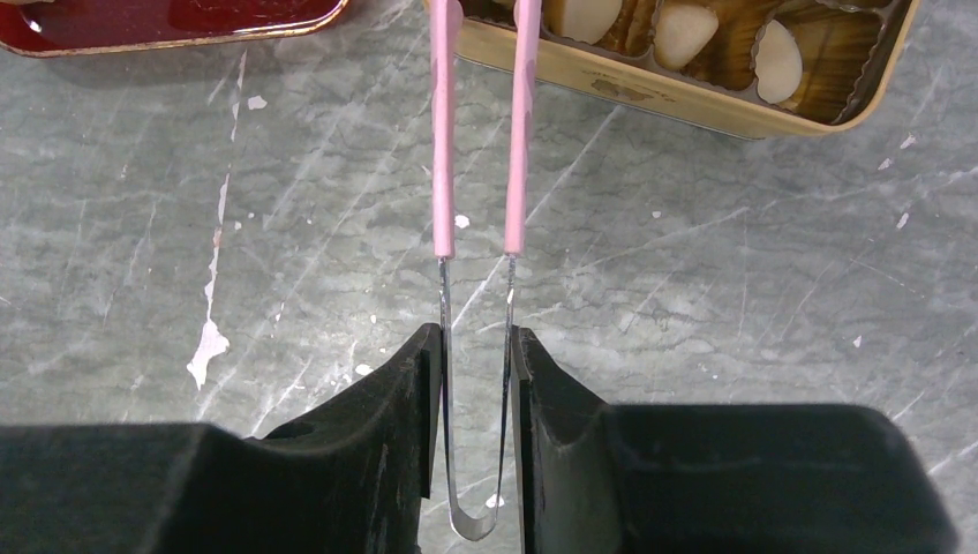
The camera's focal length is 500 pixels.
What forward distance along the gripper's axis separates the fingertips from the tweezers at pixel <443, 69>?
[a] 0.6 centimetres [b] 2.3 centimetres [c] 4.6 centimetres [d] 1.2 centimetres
[c]
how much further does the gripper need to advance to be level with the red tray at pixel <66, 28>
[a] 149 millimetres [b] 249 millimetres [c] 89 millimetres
[a]
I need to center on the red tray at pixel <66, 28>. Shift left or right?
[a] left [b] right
[a]
